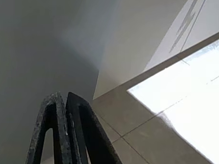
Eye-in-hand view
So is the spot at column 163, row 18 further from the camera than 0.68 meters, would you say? yes
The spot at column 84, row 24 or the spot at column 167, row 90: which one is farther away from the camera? the spot at column 167, row 90
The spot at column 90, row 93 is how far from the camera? 1.03 meters
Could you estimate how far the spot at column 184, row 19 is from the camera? 1.34 meters
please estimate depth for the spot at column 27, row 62 0.71 meters
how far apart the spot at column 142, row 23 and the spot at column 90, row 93 0.30 meters
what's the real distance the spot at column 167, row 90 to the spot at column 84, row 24 0.82 meters
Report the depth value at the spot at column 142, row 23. 1.12 meters
